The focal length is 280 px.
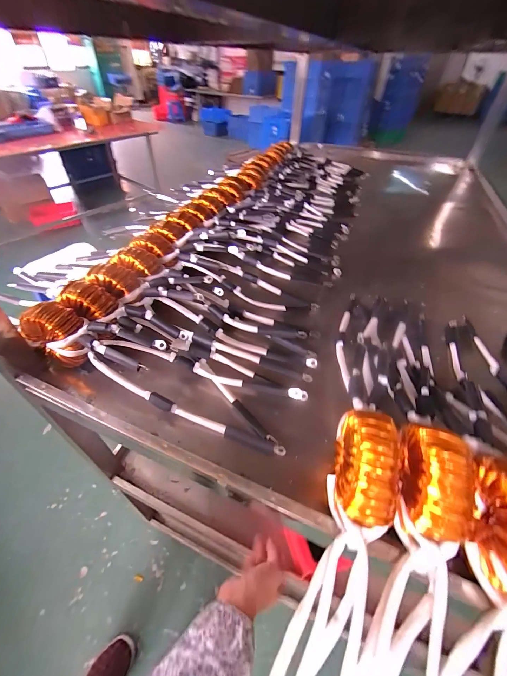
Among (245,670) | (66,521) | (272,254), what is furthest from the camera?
(66,521)

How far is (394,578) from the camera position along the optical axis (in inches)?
9.70

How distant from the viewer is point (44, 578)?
1.000m

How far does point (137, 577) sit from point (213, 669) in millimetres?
881

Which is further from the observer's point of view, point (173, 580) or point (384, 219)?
point (384, 219)

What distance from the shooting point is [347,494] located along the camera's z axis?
9.97 inches

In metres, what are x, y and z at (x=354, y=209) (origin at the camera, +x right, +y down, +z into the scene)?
(0.310, -0.405, 0.830)

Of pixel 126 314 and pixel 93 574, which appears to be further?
pixel 93 574

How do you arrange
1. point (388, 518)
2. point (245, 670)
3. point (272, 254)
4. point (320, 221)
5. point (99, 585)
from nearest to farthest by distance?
1. point (388, 518)
2. point (245, 670)
3. point (272, 254)
4. point (320, 221)
5. point (99, 585)

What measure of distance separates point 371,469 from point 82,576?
1.212m

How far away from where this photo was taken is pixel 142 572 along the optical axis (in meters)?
1.022

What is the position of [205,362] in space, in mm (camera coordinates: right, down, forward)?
(-69, 28, 405)

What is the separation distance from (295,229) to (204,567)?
44.78 inches

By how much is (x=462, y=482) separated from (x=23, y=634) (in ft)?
4.322

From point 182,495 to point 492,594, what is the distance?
577mm

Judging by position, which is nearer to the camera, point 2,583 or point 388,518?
point 388,518

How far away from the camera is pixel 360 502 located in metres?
0.247

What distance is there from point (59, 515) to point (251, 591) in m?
1.062

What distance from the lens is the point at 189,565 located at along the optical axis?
104.7cm

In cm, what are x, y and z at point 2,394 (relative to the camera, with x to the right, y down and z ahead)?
(-174.0, 36.0, 193.2)

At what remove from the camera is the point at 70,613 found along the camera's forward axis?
951 millimetres

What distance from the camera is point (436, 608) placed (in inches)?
9.10

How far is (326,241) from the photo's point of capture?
26.95 inches
